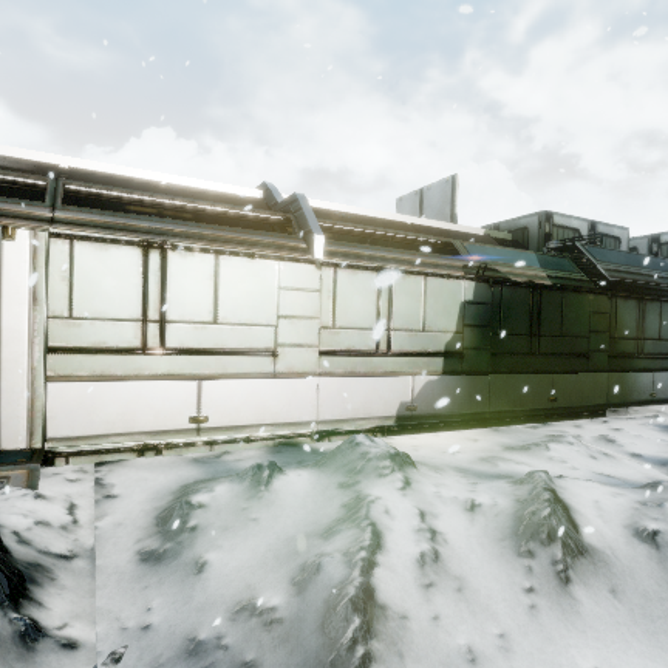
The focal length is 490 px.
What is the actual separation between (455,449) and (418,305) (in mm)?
2542

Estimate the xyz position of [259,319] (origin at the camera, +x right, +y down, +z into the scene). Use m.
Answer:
(-1.08, -0.21, 7.42)

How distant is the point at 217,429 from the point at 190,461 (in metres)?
0.62

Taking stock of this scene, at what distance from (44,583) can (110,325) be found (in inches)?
131

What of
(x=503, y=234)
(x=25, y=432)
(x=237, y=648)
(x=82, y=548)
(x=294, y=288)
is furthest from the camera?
(x=503, y=234)

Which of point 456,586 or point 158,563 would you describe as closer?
point 456,586

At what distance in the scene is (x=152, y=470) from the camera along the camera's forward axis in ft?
20.7

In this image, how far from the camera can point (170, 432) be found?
6.91 m

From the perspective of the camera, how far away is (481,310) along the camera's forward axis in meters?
9.26

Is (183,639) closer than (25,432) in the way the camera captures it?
Yes

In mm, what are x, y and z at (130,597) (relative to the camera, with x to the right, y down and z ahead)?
(-1637, 2147, 4099)

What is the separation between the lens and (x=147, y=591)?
163 inches

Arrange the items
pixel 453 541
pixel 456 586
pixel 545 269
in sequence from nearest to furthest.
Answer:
1. pixel 456 586
2. pixel 453 541
3. pixel 545 269

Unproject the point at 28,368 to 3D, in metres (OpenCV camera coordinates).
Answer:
(-3.72, 0.43, 6.35)

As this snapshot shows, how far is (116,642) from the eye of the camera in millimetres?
3659

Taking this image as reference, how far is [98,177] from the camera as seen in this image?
8966mm

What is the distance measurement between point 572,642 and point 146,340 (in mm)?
5788

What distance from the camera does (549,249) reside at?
1259cm

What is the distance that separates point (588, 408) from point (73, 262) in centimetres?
1019

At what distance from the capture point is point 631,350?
1127 centimetres

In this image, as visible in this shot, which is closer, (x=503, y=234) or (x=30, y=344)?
(x=30, y=344)

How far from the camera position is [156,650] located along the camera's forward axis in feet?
11.6

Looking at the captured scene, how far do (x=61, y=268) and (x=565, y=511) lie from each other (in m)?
6.41
